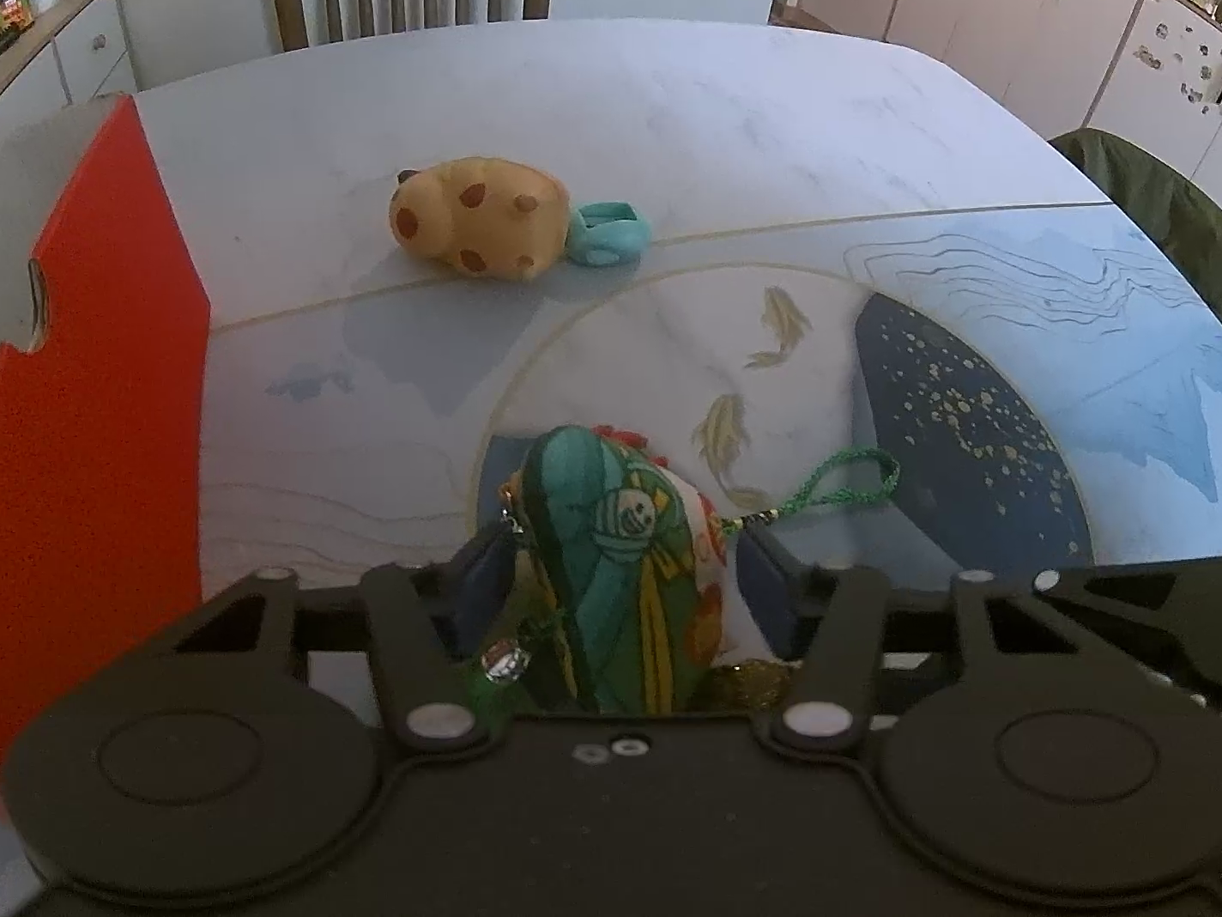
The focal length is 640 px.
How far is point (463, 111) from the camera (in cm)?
35.0
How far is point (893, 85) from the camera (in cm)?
47.4
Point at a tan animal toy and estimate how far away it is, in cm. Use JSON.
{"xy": [495, 218], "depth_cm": 22.9}
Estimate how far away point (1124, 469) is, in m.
0.241
